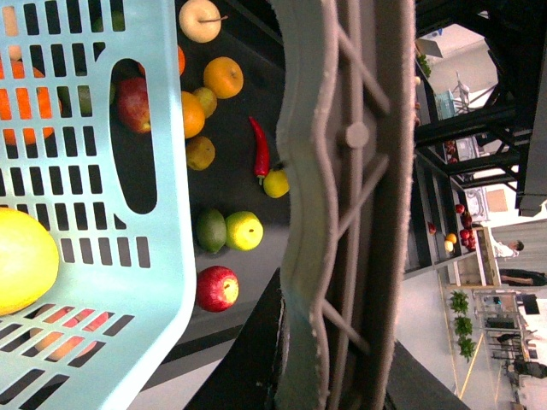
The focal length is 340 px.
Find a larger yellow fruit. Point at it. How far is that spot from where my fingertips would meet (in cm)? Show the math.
Where the fingertips would meet: pixel (303, 280), depth ≈ 10.2 cm
Larger yellow fruit: pixel (21, 260), depth ≈ 21.7 cm
Forward = object depth − fingertip depth = 21.7 − 10.2 = 11.5 cm
Right of the fingertips ≈ -17.0 cm
Down from the fingertips ≈ 1.2 cm
Distance = √(forward² + right² + down²) = √(11.5² + (-17.0)² + 1.2²) = 20.6 cm
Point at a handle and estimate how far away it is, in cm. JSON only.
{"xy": [350, 137], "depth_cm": 6.4}
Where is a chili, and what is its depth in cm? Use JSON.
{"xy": [261, 148], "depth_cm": 78.6}
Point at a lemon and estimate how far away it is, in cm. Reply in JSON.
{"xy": [275, 183], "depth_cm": 75.9}
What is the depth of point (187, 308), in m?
0.230
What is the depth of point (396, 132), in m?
0.064
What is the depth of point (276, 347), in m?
0.070
